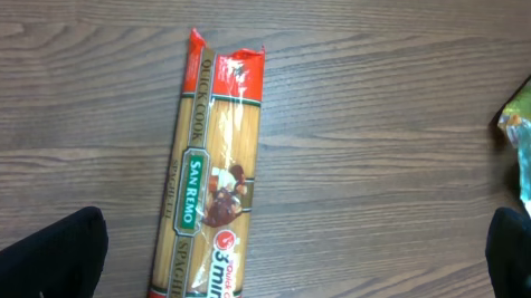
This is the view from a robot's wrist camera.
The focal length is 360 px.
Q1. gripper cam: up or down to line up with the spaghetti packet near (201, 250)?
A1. down

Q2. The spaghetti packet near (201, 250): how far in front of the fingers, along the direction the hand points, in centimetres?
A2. 16.3 cm

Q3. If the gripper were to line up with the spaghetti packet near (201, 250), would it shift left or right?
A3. left

